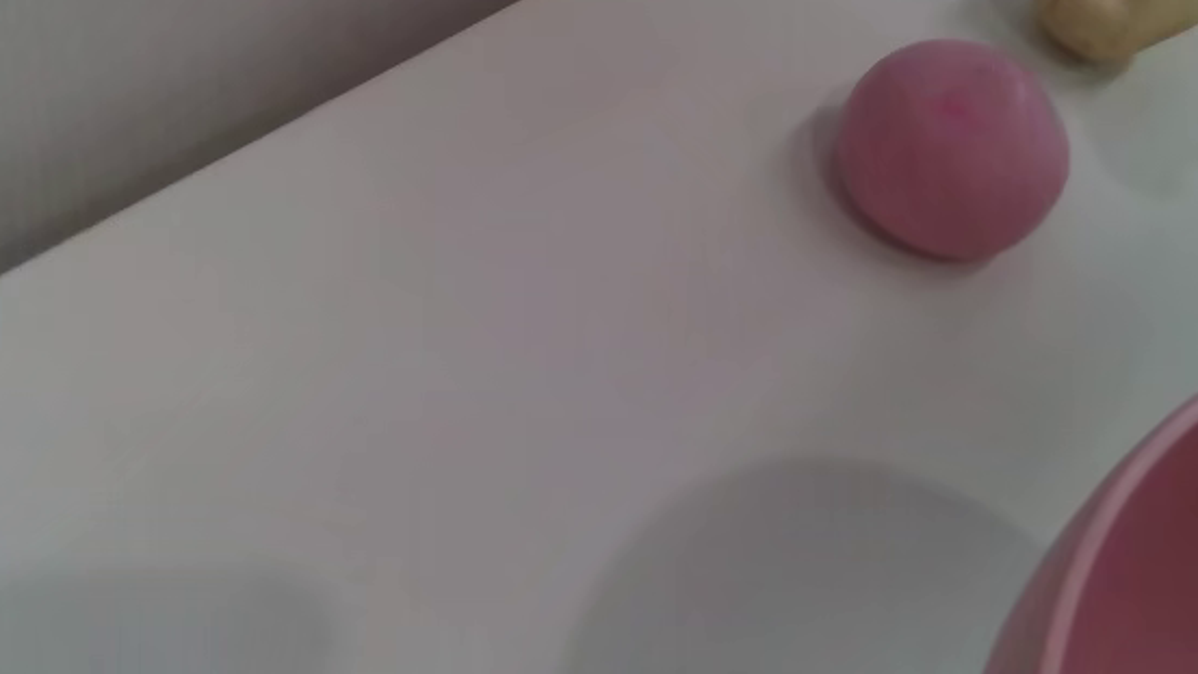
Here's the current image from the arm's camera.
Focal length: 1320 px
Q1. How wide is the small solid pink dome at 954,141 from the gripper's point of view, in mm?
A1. 62

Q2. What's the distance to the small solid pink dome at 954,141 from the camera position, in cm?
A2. 35.8

